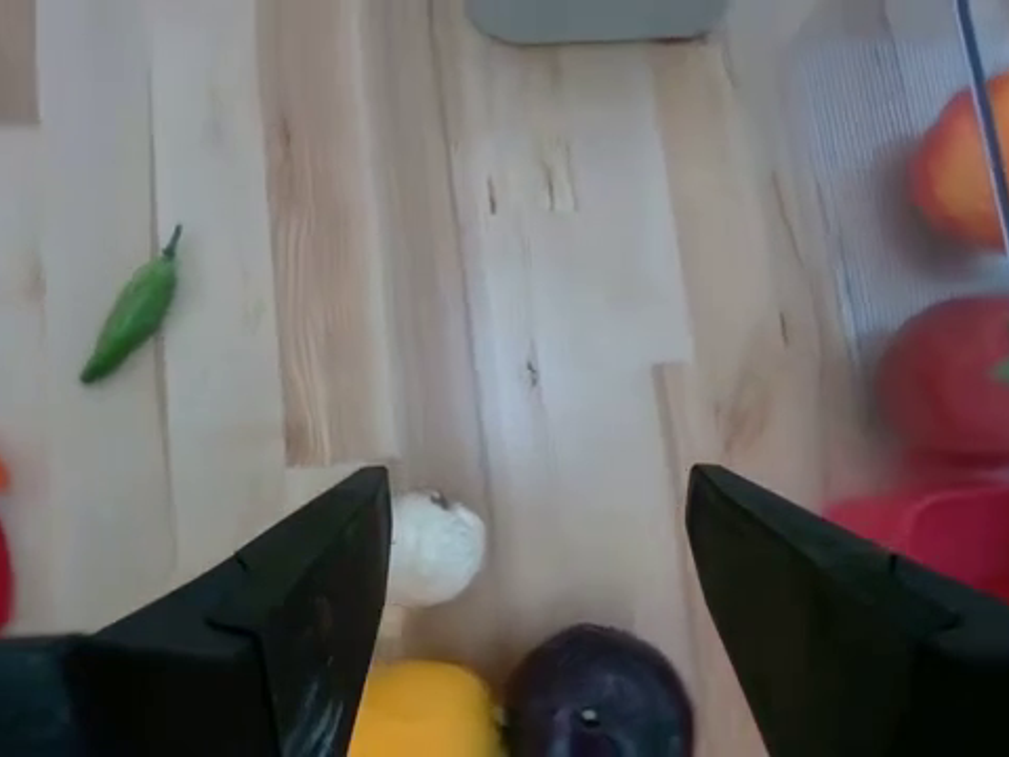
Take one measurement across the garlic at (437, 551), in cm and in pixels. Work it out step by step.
Physical size ≈ 3.6 cm
Edges: (435, 604), (440, 497)
Size in the image = sqrt((440 - 435)^2 + (604 - 497)^2) = 107 px
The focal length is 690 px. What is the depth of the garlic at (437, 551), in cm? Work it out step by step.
Depth = focal length * physical size / size in the image = 690 * 3.6 / 107 = 23.2 cm
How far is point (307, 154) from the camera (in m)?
0.286
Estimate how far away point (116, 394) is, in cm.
26.1
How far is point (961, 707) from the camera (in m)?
0.054
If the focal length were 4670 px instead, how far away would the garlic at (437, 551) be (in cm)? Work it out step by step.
Depth = focal length * physical size / size in the image = 4670 * 3.6 / 107 = 157.1 cm
